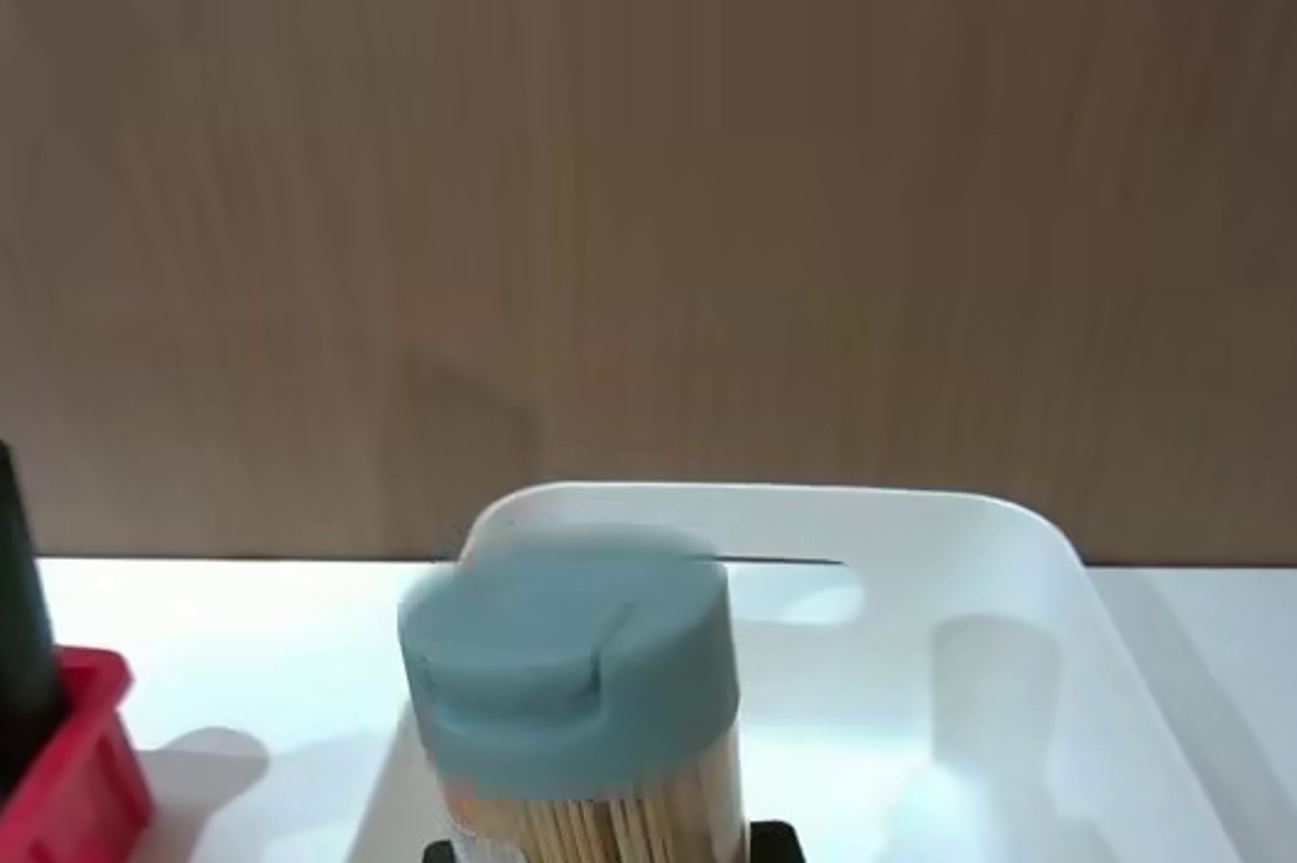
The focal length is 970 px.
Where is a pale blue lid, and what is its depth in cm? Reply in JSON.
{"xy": [570, 660], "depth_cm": 11.1}
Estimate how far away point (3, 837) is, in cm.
28.7
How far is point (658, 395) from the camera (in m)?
0.456
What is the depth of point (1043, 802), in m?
0.310
